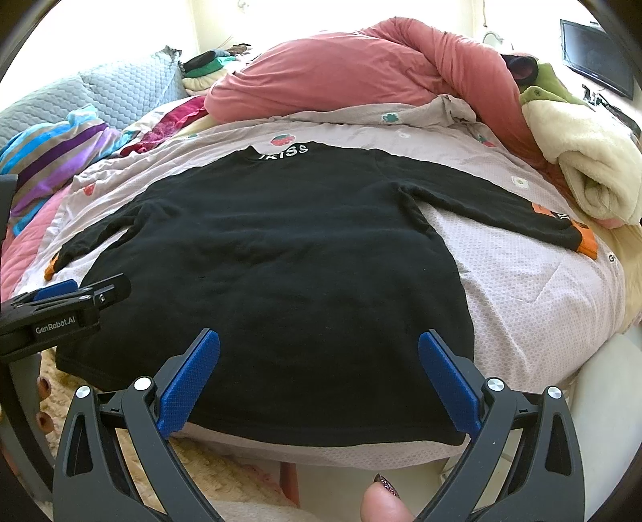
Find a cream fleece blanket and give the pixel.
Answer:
(581,160)

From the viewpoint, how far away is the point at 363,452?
15.1 cm

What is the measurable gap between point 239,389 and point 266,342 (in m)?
0.04

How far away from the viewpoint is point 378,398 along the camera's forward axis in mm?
143

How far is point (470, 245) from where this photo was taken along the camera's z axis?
22.4 cm

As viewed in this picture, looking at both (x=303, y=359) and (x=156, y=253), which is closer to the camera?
(x=303, y=359)

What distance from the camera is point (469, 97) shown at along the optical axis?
1.366 ft

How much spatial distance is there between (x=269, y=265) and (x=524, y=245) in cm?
28.2

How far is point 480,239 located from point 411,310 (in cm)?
13.8

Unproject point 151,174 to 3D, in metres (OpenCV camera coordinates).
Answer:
(-0.395, -0.209, 0.454)

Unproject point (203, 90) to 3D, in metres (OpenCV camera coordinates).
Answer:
(-0.919, -1.369, 1.435)

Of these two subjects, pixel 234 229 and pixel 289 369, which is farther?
pixel 234 229

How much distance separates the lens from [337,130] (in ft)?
1.66

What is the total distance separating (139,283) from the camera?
0.20 meters

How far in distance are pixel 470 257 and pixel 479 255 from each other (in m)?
0.01

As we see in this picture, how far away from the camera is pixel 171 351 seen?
0.16m

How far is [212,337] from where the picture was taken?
102mm

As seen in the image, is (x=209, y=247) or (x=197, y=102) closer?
(x=209, y=247)
